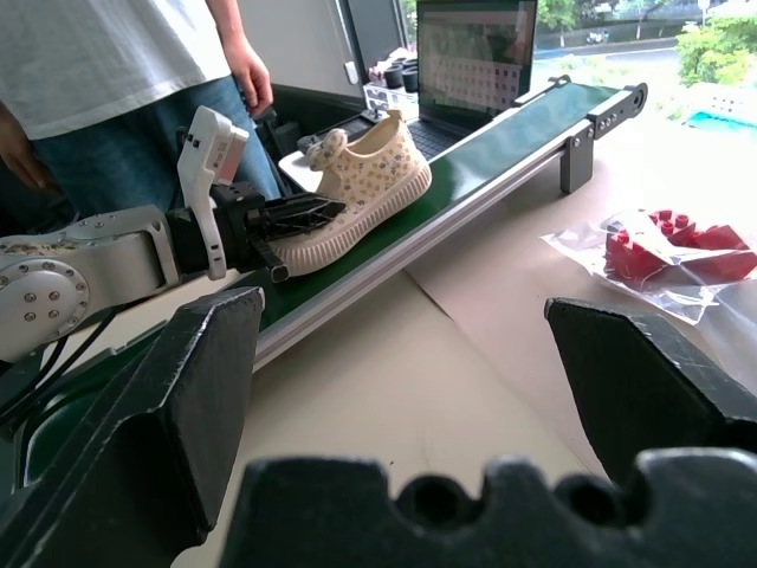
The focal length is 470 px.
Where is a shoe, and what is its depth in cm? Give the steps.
Location: (361, 179)
Edges: (312, 144), (370, 230)
Size in the image = √((370 - 312)² + (230 - 144)²) = 104 px
Real size ≈ 8.3 cm
Depth = focal length × real size / size in the image = 470 × 8.3 / 104 = 37.5 cm
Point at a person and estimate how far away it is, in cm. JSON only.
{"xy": [118, 70], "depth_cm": 69.5}
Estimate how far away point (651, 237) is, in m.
0.32
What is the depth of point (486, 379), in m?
0.32
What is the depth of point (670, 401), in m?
0.07
